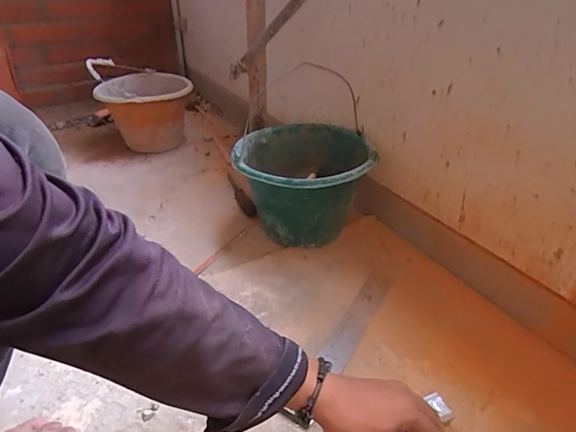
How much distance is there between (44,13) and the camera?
1.316 m

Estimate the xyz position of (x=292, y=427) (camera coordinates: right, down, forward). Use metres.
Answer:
(0.005, 0.258, 0.464)

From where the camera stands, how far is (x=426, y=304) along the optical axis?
632 millimetres

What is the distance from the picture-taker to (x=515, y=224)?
560 mm

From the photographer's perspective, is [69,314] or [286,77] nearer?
[69,314]

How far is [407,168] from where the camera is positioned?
71.6cm

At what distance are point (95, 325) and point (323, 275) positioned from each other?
466 millimetres

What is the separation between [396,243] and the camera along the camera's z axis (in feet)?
2.508

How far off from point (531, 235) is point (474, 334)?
0.169 metres

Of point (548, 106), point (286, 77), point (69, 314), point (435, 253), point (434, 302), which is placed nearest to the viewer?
point (69, 314)

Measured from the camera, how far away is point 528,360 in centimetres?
54.1

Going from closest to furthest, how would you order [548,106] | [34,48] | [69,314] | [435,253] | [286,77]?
1. [69,314]
2. [548,106]
3. [435,253]
4. [286,77]
5. [34,48]

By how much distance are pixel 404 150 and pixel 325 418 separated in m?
0.512

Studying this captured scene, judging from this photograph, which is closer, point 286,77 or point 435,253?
point 435,253

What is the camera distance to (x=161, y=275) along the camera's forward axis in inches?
11.11

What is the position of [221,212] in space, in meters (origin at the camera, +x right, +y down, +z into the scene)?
(-0.150, -0.007, 0.848)

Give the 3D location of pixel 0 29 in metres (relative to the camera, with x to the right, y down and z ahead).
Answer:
(-0.962, -0.624, 1.262)

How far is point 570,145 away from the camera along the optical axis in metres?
0.474

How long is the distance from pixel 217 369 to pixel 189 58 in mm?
1436

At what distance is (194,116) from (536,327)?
45.11 inches

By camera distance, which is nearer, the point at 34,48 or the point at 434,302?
the point at 434,302

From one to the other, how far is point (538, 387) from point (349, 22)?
72.4cm

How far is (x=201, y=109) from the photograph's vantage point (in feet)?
4.459
